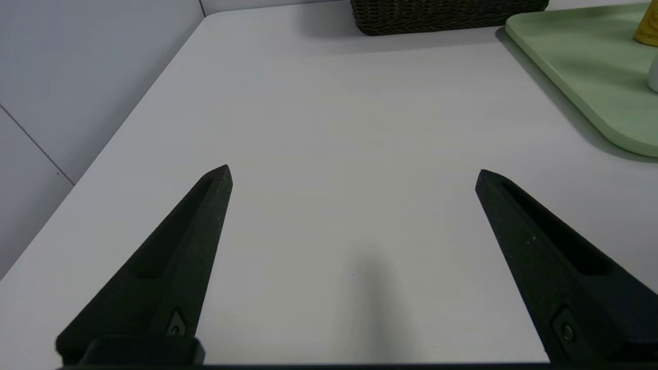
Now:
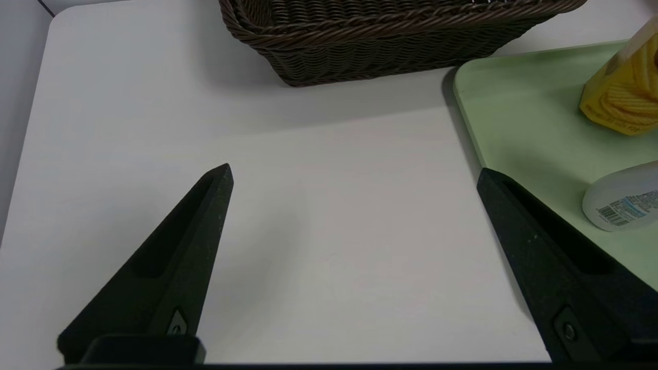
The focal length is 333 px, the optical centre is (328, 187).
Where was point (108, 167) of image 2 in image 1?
[222, 71]
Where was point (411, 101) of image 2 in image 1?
[469, 41]
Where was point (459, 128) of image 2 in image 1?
[513, 52]
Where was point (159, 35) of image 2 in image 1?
[273, 20]
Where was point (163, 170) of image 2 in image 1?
[263, 72]
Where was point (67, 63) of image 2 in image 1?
[208, 32]
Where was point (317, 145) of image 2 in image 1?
[388, 60]
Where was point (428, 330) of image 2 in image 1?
[492, 155]
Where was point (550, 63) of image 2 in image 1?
[599, 20]
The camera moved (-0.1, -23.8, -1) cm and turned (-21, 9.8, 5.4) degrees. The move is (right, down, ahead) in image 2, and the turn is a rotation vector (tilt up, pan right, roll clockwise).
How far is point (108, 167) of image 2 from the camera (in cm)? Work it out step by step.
Match in image 1: (222, 71)
Lens distortion: small
Without the rotation = (222, 71) rotated by (21, -9.8, -5.4) degrees = (97, -96)
Shift in y = -96 - 167 = -263 px
Pixels from centre = -96 - 187 = -283 px
Depth = (focal length * move down - pixels from centre * move ahead) / shift = (333 * (-23.8) - (-283) * (-1)) / (-263) = (-7925.4 - 283) / (-263) = -8208.4 / (-263) = 31.2 cm
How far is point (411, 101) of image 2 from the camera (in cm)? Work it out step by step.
Match in image 1: (469, 41)
Lens distortion: small
Without the rotation = (469, 41) rotated by (21, -9.8, -5.4) degrees = (411, -140)
Shift in y = -140 - 101 = -241 px
Pixels from centre = -140 - 187 = -327 px
Depth = (focal length * move down - pixels from centre * move ahead) / shift = (333 * (-23.8) - (-327) * (-1)) / (-241) = (-7925.4 - 327) / (-241) = -8252.4 / (-241) = 34.2 cm
